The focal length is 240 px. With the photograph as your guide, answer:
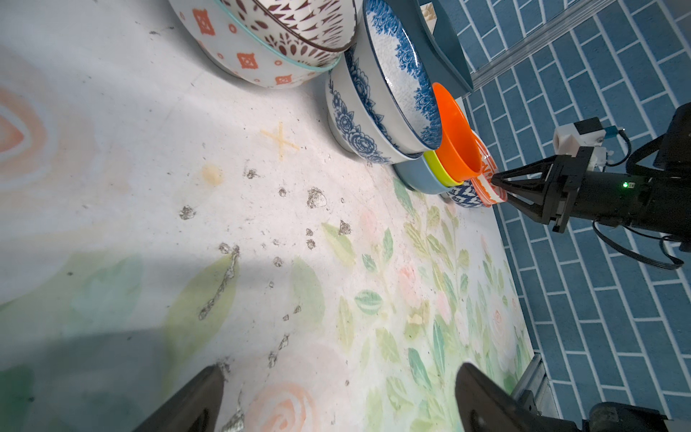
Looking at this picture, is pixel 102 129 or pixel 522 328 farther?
pixel 522 328

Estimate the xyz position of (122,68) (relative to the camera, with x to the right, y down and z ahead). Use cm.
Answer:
(-10.8, -7.7, 12.2)

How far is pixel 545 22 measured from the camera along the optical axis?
60.8cm

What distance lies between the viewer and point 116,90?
0.118 metres

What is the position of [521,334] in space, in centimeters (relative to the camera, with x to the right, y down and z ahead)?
(41.1, 21.5, 54.0)

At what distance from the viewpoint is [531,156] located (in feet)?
2.133

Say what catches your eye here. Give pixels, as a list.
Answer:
- orange bowl (456,137)

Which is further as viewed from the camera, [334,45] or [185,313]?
[334,45]

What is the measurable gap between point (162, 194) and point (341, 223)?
0.416 ft

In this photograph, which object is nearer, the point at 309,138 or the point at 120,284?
the point at 120,284

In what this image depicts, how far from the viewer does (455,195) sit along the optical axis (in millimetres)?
360

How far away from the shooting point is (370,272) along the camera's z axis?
0.221 m

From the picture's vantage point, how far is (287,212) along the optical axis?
0.565ft

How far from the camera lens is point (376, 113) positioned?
0.574 ft

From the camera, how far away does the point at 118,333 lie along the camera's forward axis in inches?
3.87

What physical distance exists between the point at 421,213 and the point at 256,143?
237 millimetres

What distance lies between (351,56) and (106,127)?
148mm

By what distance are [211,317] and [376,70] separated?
0.169 m
